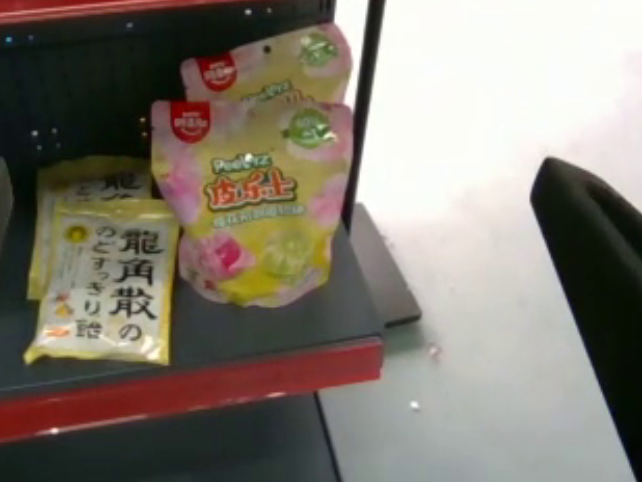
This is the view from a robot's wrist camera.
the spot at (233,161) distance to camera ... 57.5 centimetres
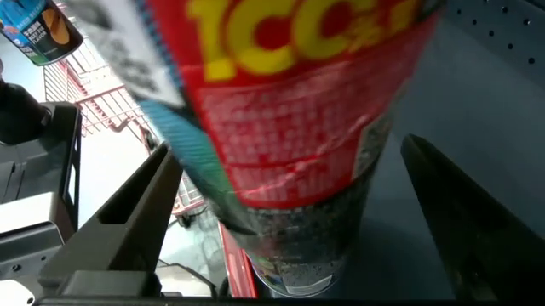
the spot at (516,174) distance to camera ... 21.0 centimetres
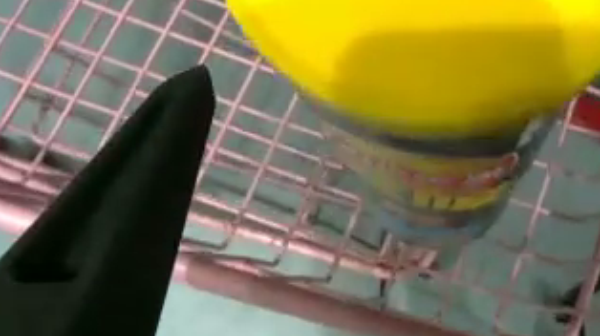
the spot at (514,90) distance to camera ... 8.2 centimetres
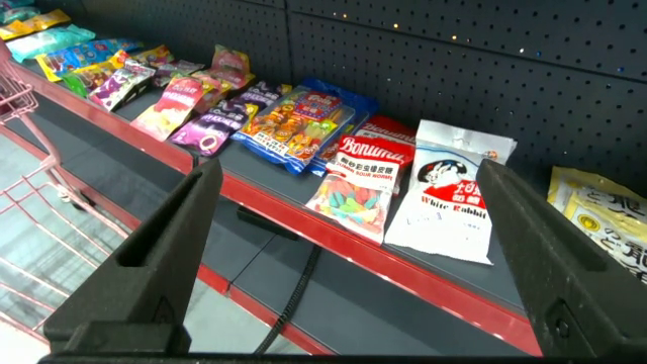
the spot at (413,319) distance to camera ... 80.4 centimetres
